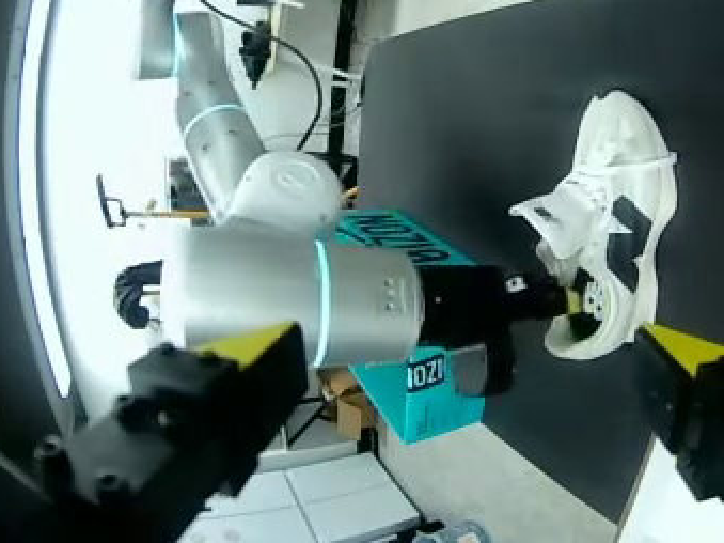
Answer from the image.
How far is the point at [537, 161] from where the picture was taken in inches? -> 22.2
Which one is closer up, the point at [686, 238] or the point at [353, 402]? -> point at [686, 238]
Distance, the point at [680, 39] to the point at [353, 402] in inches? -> 126.4
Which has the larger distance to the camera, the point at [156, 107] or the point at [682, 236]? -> point at [156, 107]
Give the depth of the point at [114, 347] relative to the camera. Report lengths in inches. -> 132.4
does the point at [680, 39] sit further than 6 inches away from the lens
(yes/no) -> yes
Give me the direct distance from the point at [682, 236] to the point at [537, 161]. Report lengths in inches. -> 9.5
